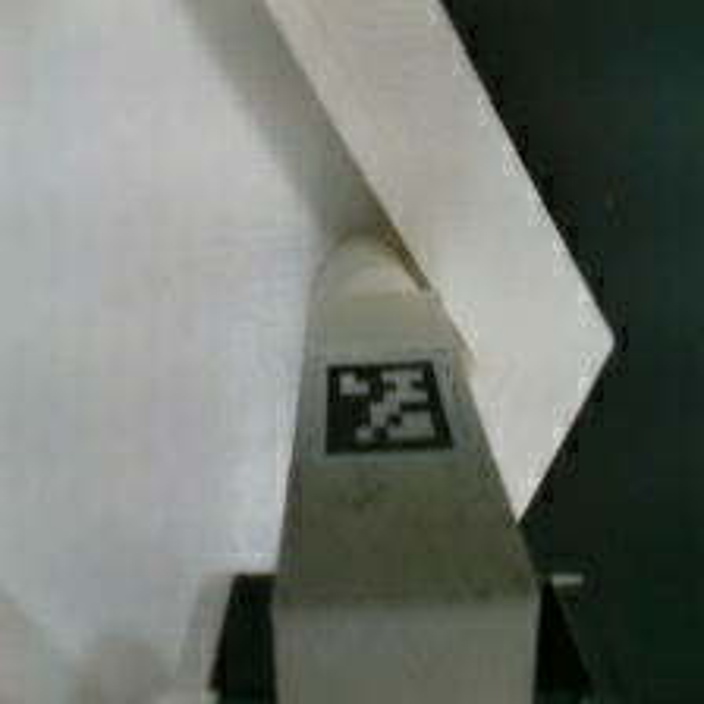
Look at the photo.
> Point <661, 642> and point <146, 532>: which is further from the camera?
Point <661, 642> is the more distant one.
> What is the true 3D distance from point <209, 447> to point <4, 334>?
About 0.057 meters, straight-line.
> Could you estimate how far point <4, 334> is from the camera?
It's 0.137 meters away.
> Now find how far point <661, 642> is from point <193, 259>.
0.184 meters
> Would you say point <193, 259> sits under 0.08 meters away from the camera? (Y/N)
N
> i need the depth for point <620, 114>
Looks like 0.151 meters.
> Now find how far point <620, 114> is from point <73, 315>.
Somewhere around 0.162 meters.
